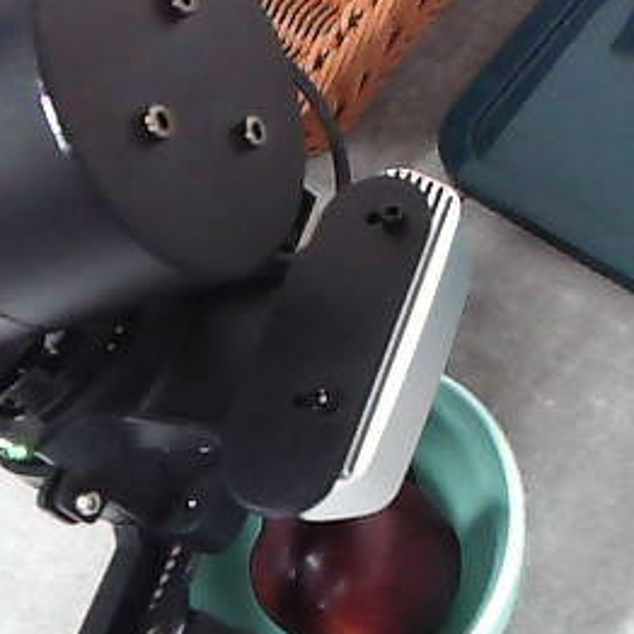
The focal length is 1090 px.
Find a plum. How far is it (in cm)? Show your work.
Pixel: (356, 577)
Edge pixels: (267, 610), (458, 548)
Span in pixels = √((458 - 267)² + (610 - 548)²) = 201 px
Real span ≈ 6.0 cm
Distance = focal length × real span / span in pixels = 1090 × 6.0 / 201 = 32.5 cm
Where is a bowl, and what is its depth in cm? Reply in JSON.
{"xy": [492, 526], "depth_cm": 31.5}
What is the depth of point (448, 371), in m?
0.39
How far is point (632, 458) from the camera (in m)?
0.36
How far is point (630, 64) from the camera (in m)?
0.41
